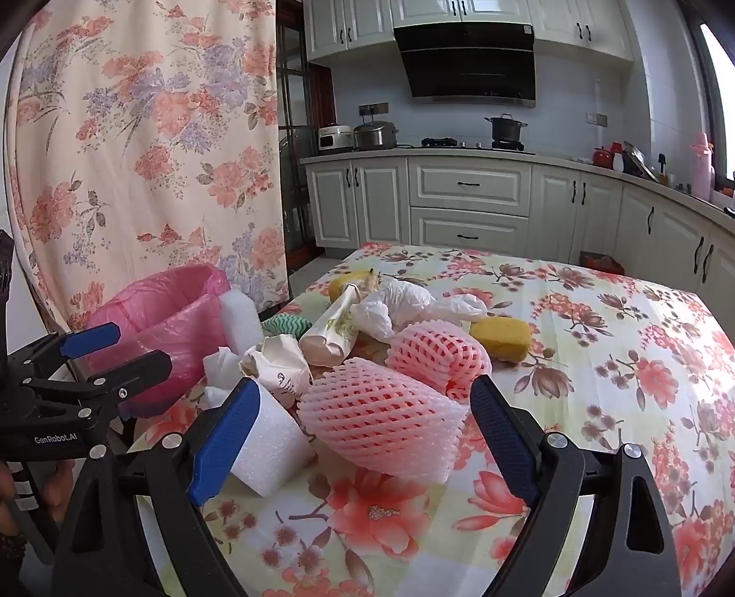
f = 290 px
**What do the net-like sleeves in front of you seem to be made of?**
Soft plastic foam

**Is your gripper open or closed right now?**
My gripper is open.

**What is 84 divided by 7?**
It's 12

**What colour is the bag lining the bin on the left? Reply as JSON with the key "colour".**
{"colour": "pink"}

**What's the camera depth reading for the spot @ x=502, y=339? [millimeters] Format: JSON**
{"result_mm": 270}

